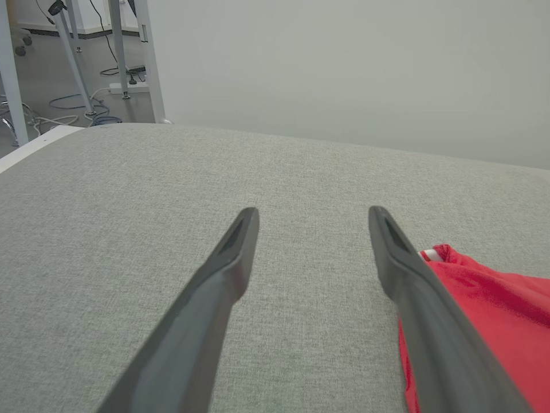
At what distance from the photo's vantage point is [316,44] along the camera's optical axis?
0.566m

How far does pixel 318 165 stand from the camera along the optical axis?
1.202ft

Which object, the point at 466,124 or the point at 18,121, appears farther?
the point at 18,121

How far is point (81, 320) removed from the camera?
20.1cm

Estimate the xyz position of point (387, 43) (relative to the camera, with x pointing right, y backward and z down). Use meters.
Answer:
(0.230, -0.536, -0.335)

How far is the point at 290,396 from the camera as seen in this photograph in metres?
0.170

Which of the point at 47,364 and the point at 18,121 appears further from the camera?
the point at 18,121

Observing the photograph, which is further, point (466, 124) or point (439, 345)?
point (466, 124)

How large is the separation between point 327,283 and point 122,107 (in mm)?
1579

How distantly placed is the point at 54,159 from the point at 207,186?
21.3cm

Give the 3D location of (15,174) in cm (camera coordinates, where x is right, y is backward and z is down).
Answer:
(-30.9, -34.9, -3.9)

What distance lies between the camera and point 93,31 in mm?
2623

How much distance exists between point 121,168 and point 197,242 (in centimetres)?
16.4

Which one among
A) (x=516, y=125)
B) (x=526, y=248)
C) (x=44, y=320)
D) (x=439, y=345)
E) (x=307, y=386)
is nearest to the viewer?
(x=439, y=345)

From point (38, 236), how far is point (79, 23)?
3.258 meters

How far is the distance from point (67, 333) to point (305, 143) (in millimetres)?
355

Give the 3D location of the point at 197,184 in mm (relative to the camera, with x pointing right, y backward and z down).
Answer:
(-85, -319, -25)

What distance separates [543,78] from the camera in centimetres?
51.0

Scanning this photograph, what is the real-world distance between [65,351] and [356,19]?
64.2 cm

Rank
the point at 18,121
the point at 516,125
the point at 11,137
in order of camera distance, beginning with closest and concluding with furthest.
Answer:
the point at 516,125, the point at 18,121, the point at 11,137

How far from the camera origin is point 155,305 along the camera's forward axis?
0.210 meters

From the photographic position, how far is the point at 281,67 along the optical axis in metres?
0.608

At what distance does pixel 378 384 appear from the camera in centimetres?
17.4
